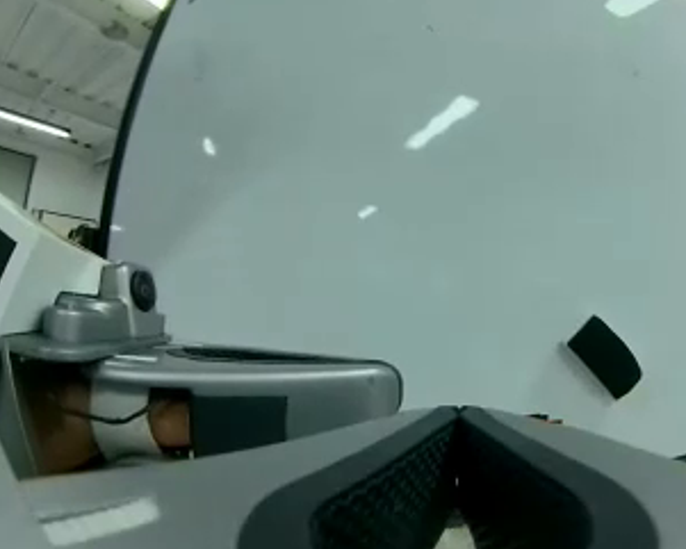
- what's the real distance point x=425, y=187 to point x=365, y=285
- about 13.1 cm
- What is the depth value of point x=652, y=80?
- about 33.1 cm
- Quick one: depth of point x=623, y=14?
- about 34.0 cm
- Estimate how far point x=452, y=142 lies from point x=554, y=308 in the physical scene.
- about 23.8 cm
- What is the Euclidean distance between point x=260, y=276 and point x=623, y=14?
- about 67.2 cm
- what depth is point x=425, y=187 at
- about 38.1 cm
- Please report the distance between the lens and point x=260, y=276.
- about 40.6 cm
- What's the z-distance of point x=452, y=142 from the camera?
- about 37.8 cm
